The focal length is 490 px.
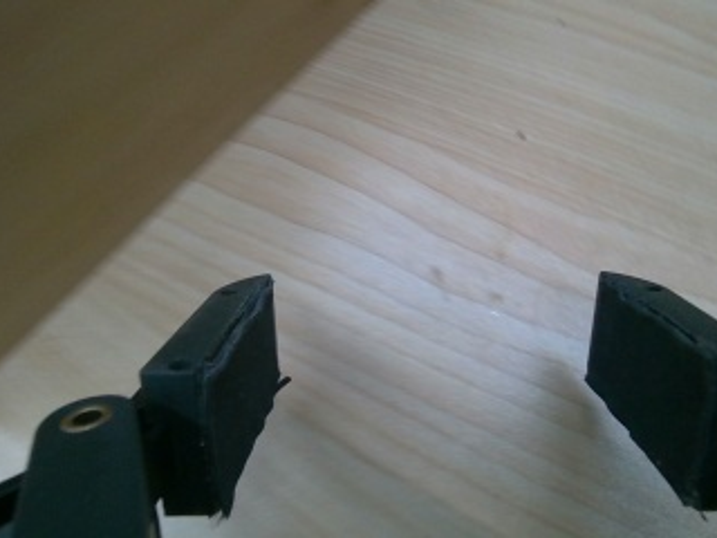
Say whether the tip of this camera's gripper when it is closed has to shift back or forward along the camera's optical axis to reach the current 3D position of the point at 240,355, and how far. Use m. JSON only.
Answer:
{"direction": "back", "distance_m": 0.039}

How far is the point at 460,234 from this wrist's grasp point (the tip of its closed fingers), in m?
0.027

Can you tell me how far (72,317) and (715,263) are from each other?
0.542 ft

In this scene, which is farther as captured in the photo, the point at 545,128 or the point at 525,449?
the point at 545,128

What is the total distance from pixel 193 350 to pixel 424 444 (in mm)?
59

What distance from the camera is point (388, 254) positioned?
0.129m

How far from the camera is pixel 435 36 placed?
17.3 centimetres

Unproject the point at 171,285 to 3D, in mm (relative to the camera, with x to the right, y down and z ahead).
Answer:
(-48, 4, 130)

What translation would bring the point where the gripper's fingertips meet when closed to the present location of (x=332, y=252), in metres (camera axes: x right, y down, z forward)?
(-0.023, -0.011, 0.020)

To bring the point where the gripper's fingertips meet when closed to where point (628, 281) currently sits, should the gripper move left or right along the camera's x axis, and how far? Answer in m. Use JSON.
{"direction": "right", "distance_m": 0.031}

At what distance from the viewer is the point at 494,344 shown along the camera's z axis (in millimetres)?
114

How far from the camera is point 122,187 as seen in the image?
13.0 cm

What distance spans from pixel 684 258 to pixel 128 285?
0.475ft

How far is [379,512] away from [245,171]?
0.101 m

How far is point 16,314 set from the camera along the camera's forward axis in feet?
0.400

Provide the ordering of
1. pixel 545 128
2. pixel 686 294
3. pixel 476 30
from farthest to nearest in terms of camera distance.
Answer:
pixel 476 30
pixel 545 128
pixel 686 294

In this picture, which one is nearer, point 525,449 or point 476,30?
point 525,449

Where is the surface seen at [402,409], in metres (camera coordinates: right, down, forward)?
(0.010, 0.031, 0.109)

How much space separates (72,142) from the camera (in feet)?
0.372

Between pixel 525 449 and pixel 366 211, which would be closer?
pixel 525 449

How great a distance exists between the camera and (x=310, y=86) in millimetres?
166

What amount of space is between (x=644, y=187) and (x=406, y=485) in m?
0.103

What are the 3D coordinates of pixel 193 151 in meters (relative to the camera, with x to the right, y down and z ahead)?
(-0.047, -0.034, 0.144)

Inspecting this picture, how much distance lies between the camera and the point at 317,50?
0.171 m

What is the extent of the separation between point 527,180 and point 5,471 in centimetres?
14.5

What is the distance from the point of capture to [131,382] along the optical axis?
0.118 meters

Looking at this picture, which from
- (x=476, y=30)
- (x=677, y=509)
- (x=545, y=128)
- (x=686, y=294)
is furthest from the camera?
(x=476, y=30)
